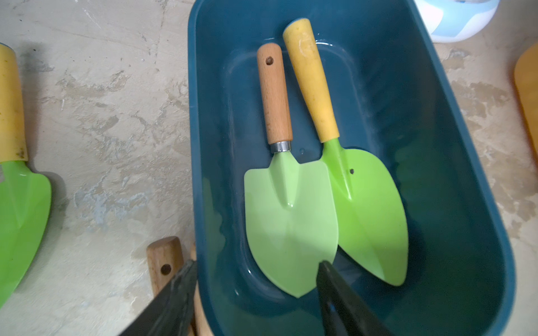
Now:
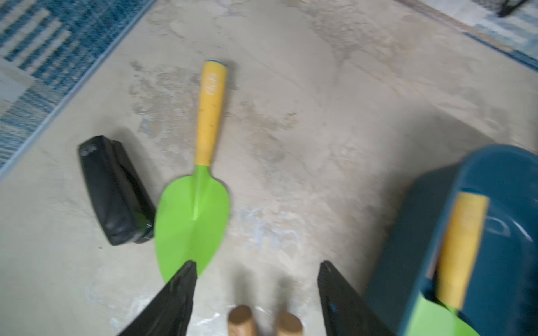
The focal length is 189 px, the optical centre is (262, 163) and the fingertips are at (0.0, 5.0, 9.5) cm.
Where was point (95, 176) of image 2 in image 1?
out of view
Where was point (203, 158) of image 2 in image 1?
[5, 152]
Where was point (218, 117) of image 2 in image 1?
[10, 102]
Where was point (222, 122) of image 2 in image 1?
[38, 110]
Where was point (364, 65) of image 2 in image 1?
out of view
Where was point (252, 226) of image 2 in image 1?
[92, 206]
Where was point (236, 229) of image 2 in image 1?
[73, 217]
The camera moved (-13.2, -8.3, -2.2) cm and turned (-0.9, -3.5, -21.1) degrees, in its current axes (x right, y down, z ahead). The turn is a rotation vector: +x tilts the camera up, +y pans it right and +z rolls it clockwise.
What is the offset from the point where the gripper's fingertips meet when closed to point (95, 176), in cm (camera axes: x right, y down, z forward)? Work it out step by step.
Match in image 1: out of view, so can't triangulate
Estimated depth ≈ 16.8 cm
Right of the camera = (x − centre x) × depth ÷ focal length = (95 − 262) × 16.8 ÷ 189 = -14.8 cm
Down from the camera = (y − centre y) × depth ÷ focal length = (176 − 163) × 16.8 ÷ 189 = 1.2 cm
From the fingertips = (right, down, depth) − fingertips = (-14.8, 1.2, 16.8) − (0.0, 5.0, 9.5) = (-14.8, -3.8, 7.3) cm
Between the fingers? no
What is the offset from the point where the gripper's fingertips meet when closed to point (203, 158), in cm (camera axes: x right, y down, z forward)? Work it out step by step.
Match in image 1: (5, 152)
Lens distortion: small
Corrected for the turn = (5, 152) rotated by (0.9, 3.5, 21.1) degrees = (54, 66)
Disparity in x = 54 − 203 = -149 px
Pixels from centre = 54 − 262 = -208 px
Depth = (focal length × move right − pixels from centre × move ahead) ÷ disparity = (189 × (-13.2) − (-208) × (-2.2)) ÷ (-149) = (-2494.8 − 457.6) ÷ (-149) = -2952.4 ÷ (-149) = 19.8 cm
Right of the camera = (x − centre x) × depth ÷ focal length = (203 − 262) × 19.8 ÷ 189 = -6.2 cm
Down from the camera = (y − centre y) × depth ÷ focal length = (158 − 163) × 19.8 ÷ 189 = -0.5 cm
From the fingertips = (right, down, depth) − fingertips = (-6.2, -0.5, 19.8) − (0.0, 5.0, 9.5) = (-6.2, -5.5, 10.3) cm
Between the fingers? no
